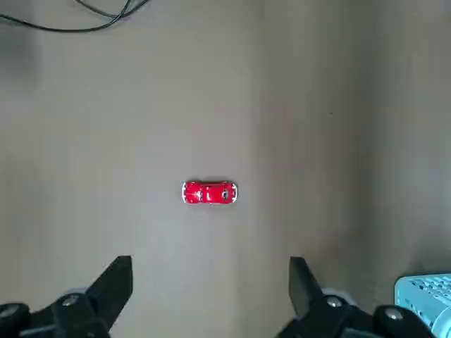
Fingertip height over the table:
0.446 meters
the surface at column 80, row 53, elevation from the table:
0.000 meters
